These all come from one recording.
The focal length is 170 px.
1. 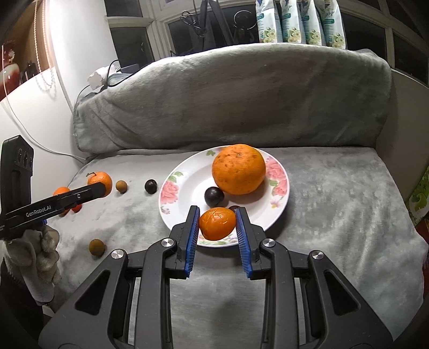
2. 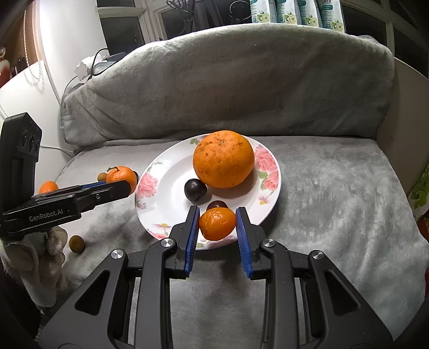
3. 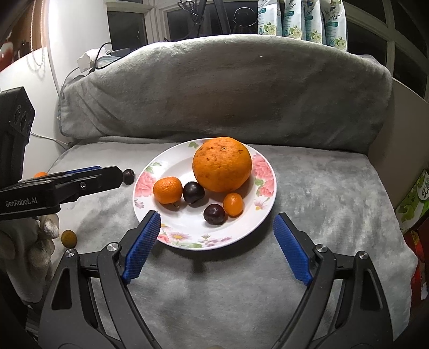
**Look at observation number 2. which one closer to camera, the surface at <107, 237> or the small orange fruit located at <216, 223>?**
The small orange fruit located at <216, 223>.

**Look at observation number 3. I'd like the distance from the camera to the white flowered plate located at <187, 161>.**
25.4cm.

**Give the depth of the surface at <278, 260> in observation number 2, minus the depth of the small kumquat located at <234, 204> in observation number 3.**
-11.3cm.

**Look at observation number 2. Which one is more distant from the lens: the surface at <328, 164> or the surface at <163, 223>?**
The surface at <328, 164>.

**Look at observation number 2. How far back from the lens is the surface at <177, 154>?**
25.0cm.

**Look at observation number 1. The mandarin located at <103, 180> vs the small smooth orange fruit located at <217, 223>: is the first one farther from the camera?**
Yes.

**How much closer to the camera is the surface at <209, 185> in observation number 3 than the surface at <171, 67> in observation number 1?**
6.1cm.

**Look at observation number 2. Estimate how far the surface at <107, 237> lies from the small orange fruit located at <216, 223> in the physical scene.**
18.0cm.

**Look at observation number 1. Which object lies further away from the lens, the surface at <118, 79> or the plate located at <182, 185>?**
The surface at <118, 79>.

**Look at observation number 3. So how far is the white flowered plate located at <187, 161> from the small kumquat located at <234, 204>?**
11.2cm.

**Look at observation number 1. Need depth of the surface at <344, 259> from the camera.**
11.9cm.

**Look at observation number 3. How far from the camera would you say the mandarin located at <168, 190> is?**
18.6cm.

